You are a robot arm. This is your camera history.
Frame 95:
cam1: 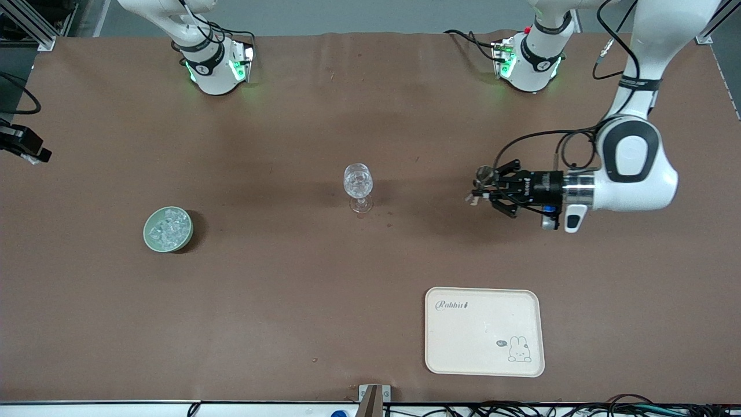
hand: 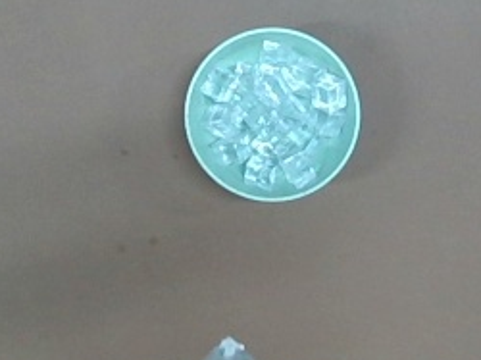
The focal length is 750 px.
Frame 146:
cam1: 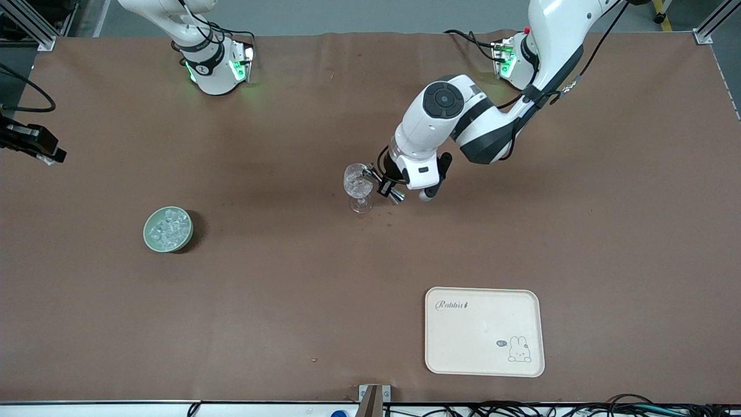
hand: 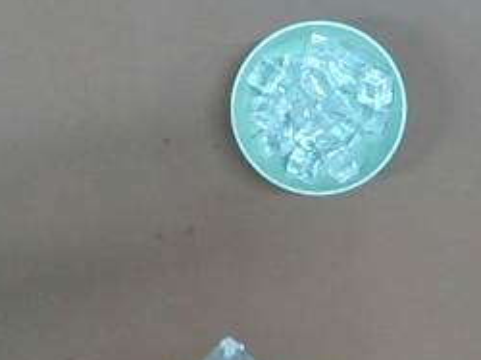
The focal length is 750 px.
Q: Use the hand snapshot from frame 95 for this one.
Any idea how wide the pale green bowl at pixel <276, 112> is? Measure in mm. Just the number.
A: 135
